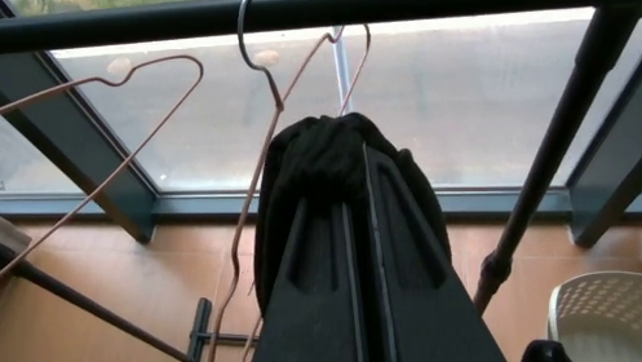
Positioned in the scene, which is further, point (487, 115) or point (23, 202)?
point (23, 202)

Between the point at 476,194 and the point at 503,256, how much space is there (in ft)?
3.418

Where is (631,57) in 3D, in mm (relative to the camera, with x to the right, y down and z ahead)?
(754, -300, 1005)

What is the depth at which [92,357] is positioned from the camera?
1414mm

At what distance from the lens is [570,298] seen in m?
1.031

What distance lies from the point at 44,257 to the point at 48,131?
0.738 metres

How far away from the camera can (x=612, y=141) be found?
3.645 ft

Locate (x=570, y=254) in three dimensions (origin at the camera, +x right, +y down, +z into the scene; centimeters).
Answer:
(80.7, 23.6, 134.6)

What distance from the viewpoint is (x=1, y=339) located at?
4.920 feet

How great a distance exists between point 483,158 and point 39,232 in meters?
1.819

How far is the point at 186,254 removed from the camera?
159.6 centimetres

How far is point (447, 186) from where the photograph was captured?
149.7 cm

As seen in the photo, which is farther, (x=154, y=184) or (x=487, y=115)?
(x=154, y=184)

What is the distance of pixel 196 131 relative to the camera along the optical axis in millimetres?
1427

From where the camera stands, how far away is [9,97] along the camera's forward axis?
3.421 ft

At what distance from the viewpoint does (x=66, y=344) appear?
145.6 cm

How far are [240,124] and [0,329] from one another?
118.7cm

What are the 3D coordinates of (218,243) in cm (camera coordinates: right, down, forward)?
(-38.8, 23.9, 159.3)

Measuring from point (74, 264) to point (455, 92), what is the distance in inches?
61.27

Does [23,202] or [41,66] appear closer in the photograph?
[41,66]

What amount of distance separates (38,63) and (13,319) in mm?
1002
